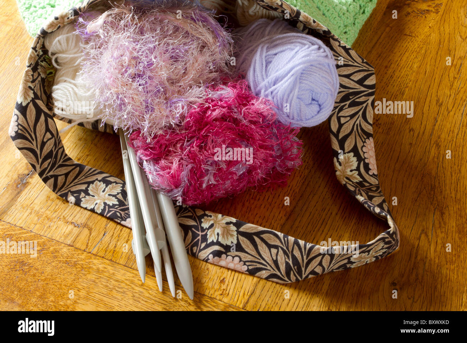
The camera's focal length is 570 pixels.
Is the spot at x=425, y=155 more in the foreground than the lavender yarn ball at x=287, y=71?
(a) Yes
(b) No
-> b
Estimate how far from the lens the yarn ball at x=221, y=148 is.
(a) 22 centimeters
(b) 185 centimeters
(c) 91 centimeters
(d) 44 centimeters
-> d
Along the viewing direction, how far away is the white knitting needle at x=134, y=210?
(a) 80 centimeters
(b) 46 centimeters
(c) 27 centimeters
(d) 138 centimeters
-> b
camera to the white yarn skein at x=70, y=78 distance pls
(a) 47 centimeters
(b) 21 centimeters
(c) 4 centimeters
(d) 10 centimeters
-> a
